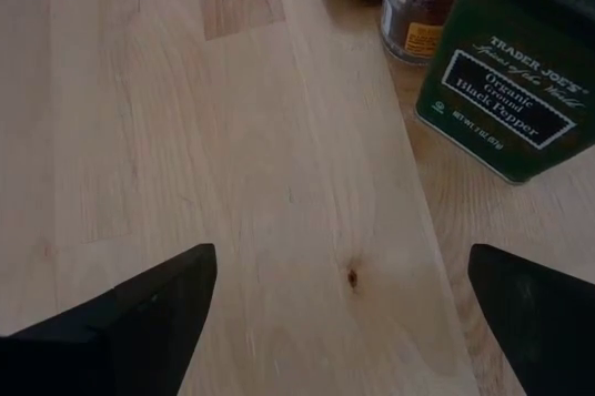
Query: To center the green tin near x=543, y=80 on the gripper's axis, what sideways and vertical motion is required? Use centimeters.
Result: right 5.5 centimeters, up 5.3 centimeters
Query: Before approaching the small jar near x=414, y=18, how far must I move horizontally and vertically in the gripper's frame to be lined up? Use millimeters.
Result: right 30 millimeters, up 75 millimeters
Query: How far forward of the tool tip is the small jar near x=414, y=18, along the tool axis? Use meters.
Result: 0.062 meters
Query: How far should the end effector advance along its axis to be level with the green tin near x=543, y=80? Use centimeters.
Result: 1.0 centimeters
